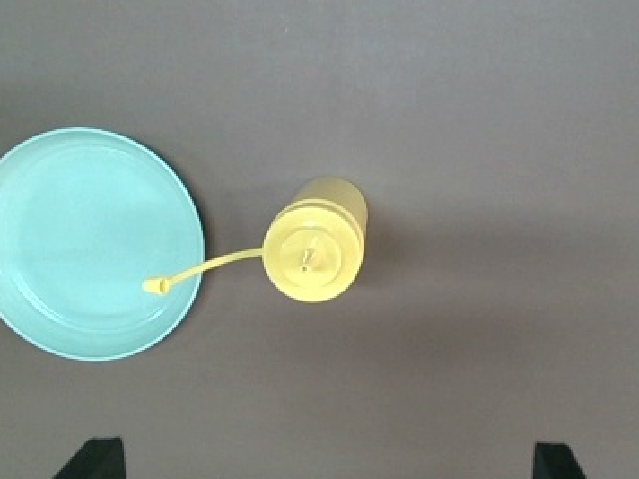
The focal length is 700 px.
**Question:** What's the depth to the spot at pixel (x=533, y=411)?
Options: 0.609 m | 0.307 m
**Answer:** 0.609 m

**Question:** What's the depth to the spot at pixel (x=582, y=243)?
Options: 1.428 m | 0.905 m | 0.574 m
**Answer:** 0.574 m

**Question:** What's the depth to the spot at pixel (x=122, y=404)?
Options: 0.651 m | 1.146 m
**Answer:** 0.651 m

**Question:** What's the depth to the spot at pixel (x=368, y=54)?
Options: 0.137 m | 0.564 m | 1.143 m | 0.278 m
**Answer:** 0.564 m

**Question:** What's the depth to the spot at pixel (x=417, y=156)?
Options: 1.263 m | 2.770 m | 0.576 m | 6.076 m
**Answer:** 0.576 m

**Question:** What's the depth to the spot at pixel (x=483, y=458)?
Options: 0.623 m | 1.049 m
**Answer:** 0.623 m

